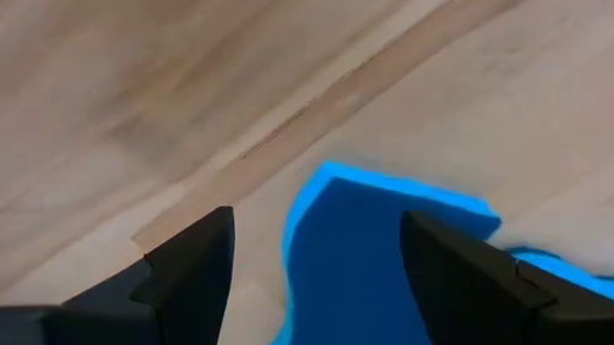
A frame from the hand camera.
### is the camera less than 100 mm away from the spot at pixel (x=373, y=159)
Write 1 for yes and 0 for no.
0

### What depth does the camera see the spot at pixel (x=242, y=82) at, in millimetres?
124

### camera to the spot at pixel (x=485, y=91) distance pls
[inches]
5

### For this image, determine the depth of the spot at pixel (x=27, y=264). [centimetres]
14

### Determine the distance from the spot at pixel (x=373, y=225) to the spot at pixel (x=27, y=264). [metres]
0.13

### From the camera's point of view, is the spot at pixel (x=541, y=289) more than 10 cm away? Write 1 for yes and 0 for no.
0

